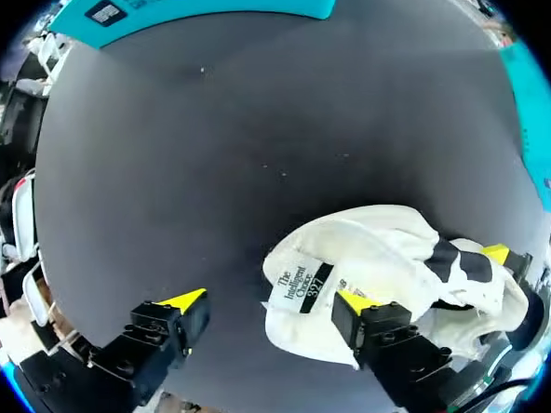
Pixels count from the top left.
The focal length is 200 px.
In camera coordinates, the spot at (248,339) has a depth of 18.3 centimetres.
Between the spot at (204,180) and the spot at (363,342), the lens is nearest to the spot at (363,342).
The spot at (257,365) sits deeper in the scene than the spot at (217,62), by 4.8 centimetres.
